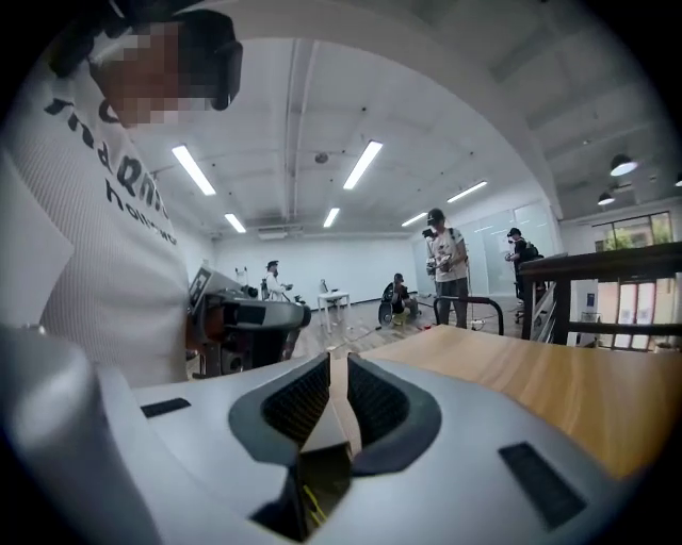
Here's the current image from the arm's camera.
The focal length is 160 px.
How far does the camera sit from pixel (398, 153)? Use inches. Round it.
99 in.

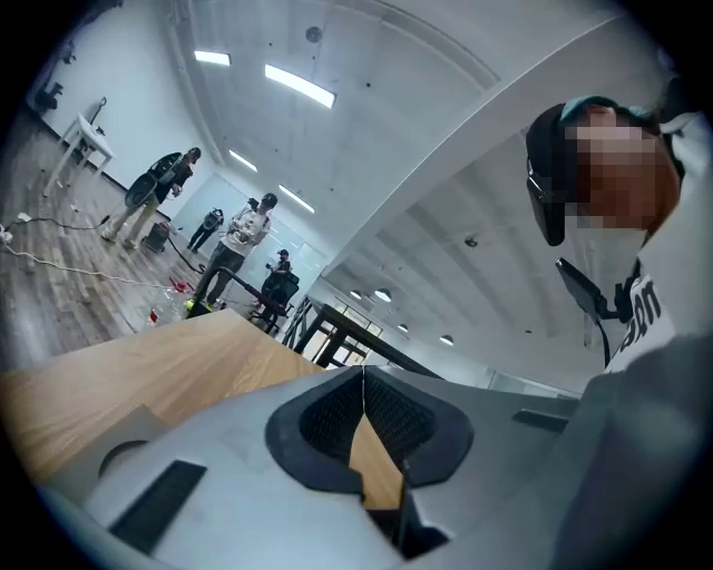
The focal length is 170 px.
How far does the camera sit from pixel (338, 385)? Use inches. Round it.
3 in.

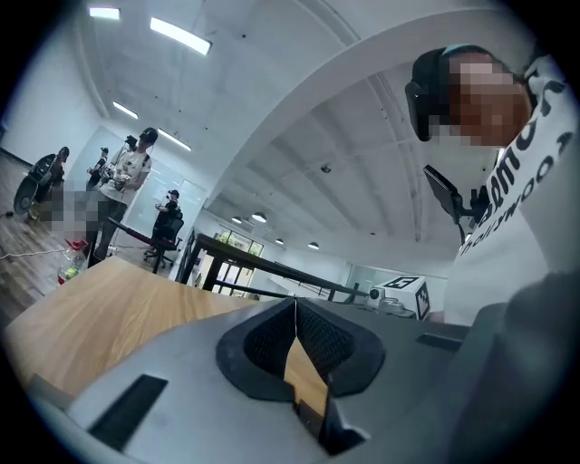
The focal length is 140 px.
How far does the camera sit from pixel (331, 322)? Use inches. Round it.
3 in.

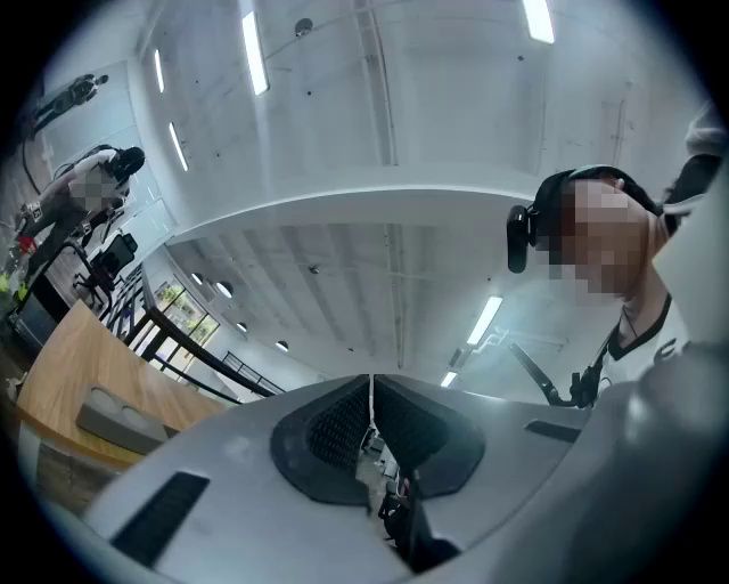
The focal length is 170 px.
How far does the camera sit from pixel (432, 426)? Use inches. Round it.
2 in.

